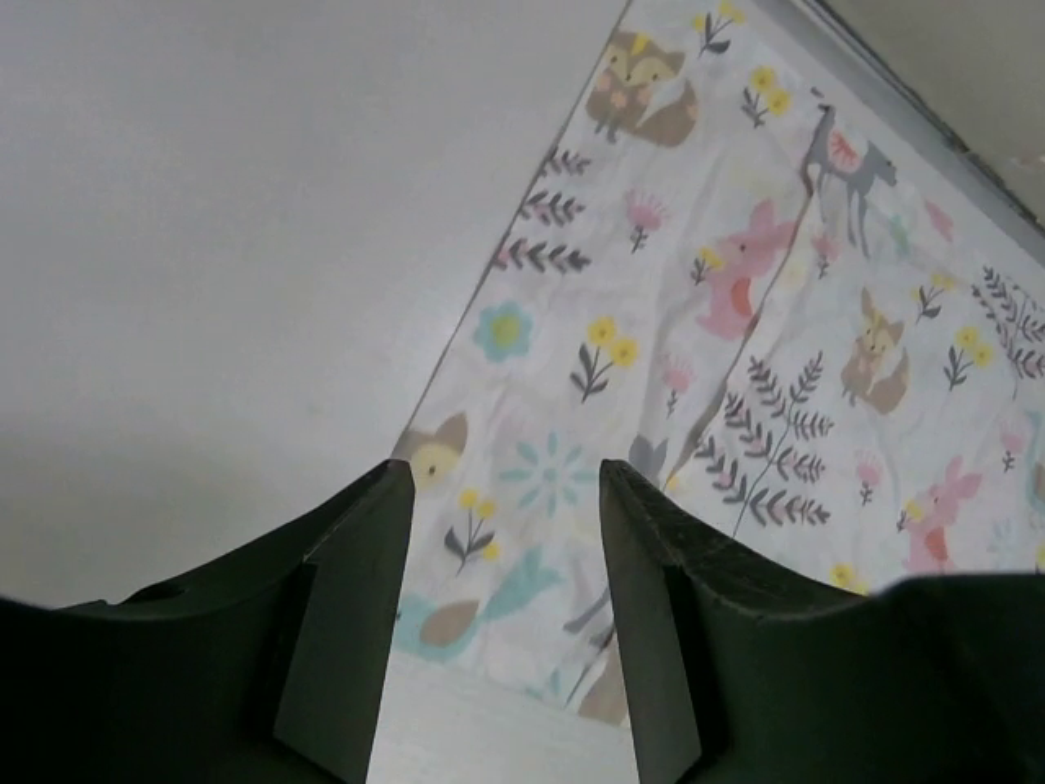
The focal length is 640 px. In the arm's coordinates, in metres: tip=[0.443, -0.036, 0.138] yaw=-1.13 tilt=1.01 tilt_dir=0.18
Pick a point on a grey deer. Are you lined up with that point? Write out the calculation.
Grey deer: at (828, 142)
Spot straight below the gripper: (400, 459)
Gap right in the image ≈ 0.239 m
Gap up in the image ≈ 0.177 m
Image right, in the arm's axes = (cos(yaw), sin(yaw)) = (cos(-1.13), sin(-1.13)) = (0.427, -0.904)
Image up, in the arm's axes = (-sin(yaw), cos(yaw)) = (0.904, 0.427)
Move = gap right × image right + gap up × image up = 0.239 × (0.427, -0.904) + 0.177 × (0.904, 0.427) = (0.262, -0.140) m
New position = tip + move = (0.443, -0.036) + (0.262, -0.140) = (0.705, -0.176) m
Distance to move = √(0.262² + (-0.140)²) = 0.297 m
Lined up (within 0.02 m)? 0.297 ≥ 0.02, so no
